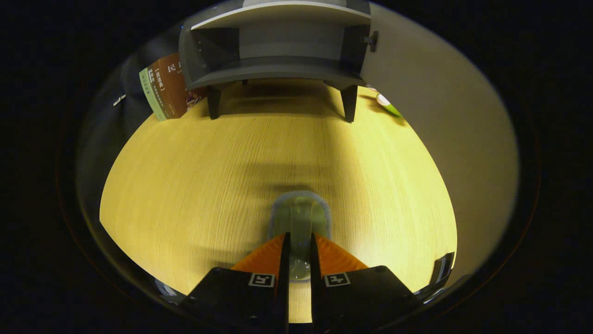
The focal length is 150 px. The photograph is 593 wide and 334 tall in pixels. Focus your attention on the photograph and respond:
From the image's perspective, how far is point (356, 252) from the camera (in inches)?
3.93

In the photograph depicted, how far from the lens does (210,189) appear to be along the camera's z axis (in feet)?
0.394

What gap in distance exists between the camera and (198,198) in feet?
0.374

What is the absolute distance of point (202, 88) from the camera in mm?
188

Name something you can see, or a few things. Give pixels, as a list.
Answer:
- grey cabinet (273,46)
- book (168,90)
- wooden worktop (185,186)

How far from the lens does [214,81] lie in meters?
0.111
